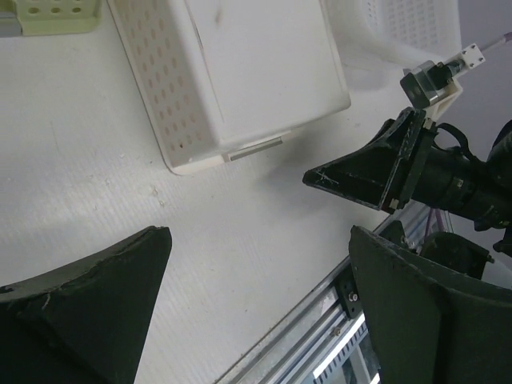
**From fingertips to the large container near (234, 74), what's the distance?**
Approx. 15.5 cm.

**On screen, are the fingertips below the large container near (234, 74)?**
Yes.

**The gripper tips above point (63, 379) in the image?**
Yes.

